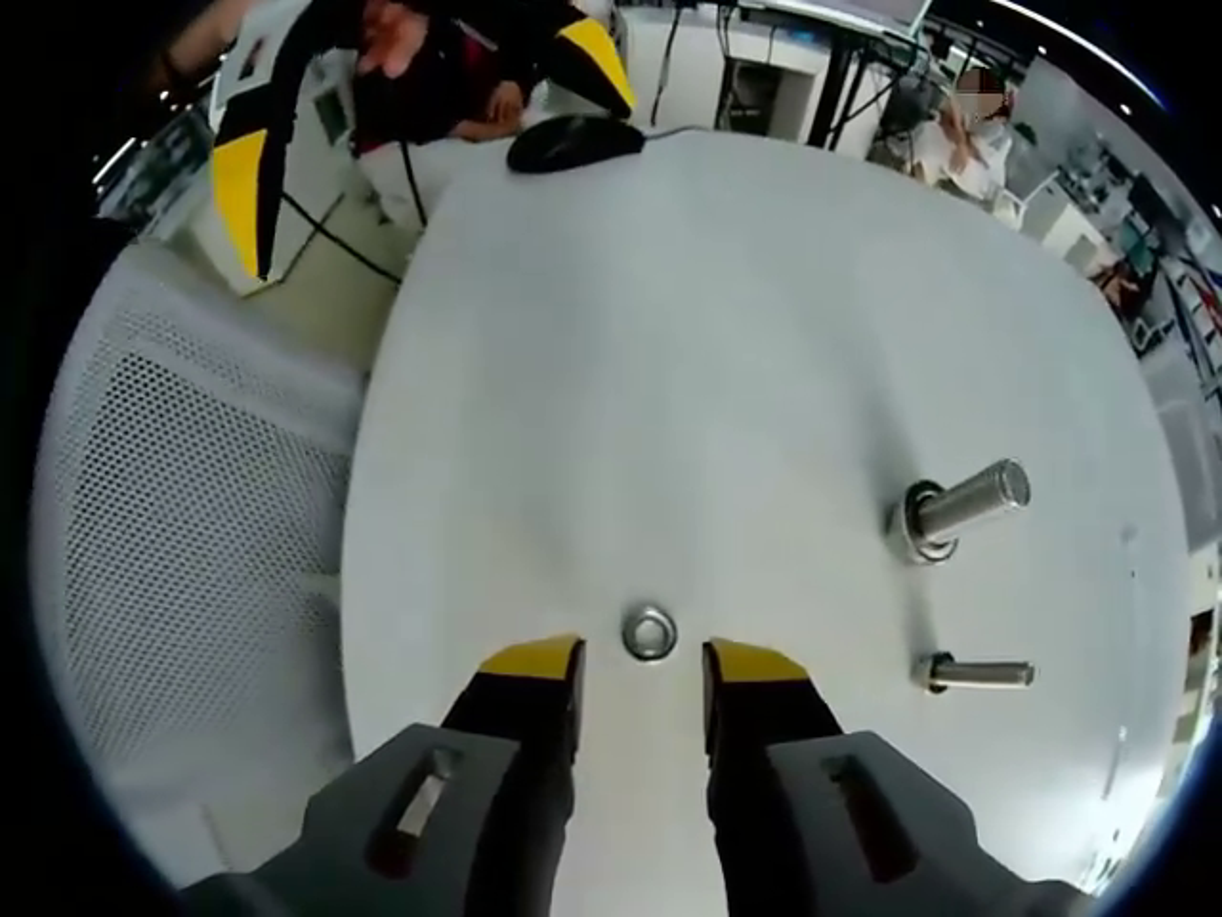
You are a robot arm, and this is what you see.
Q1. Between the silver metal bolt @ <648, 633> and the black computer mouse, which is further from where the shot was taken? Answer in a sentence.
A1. Ranking the black computer mouse and the silver metal bolt @ <648, 633> by depth, the farther comes out as the black computer mouse.

